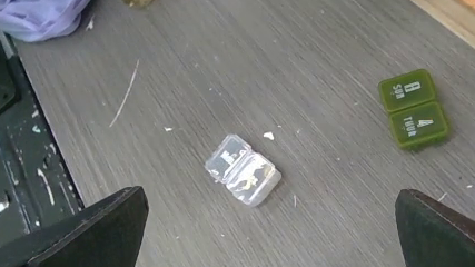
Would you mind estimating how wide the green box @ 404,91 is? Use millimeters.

I'd put it at 27 mm.

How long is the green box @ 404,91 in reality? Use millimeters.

It's about 41 mm long.

